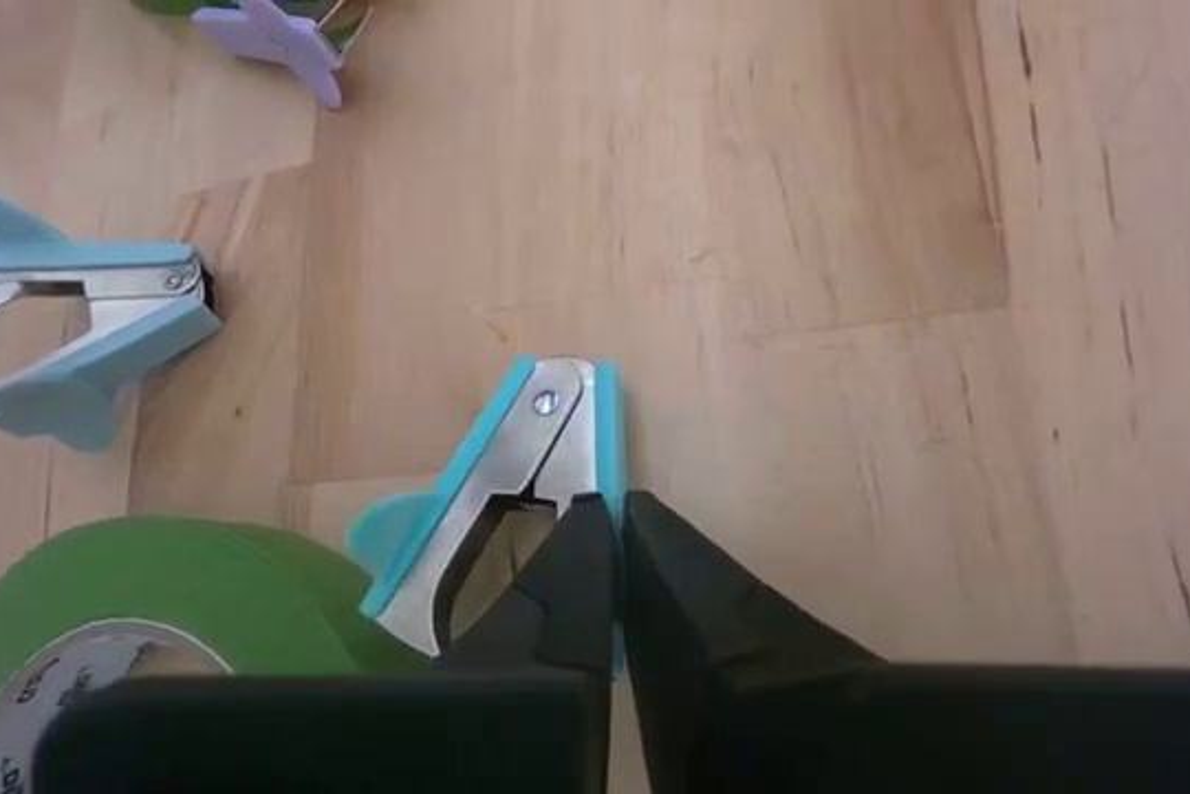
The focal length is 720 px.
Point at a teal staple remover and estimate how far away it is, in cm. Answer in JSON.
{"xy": [541, 453], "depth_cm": 12.3}
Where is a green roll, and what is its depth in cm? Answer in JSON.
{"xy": [232, 594], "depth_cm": 12.4}
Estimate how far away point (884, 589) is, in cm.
11.2
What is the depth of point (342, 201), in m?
0.17
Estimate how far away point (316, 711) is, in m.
0.04
